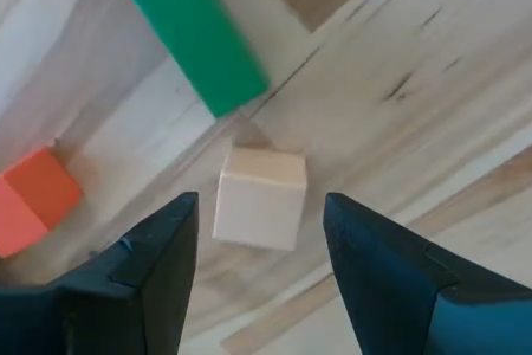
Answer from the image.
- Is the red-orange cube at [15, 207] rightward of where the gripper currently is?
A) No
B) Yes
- A
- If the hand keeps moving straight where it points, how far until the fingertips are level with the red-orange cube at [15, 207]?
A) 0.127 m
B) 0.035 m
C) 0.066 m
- B
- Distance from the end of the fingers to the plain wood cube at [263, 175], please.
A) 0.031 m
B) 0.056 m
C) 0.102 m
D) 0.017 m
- A
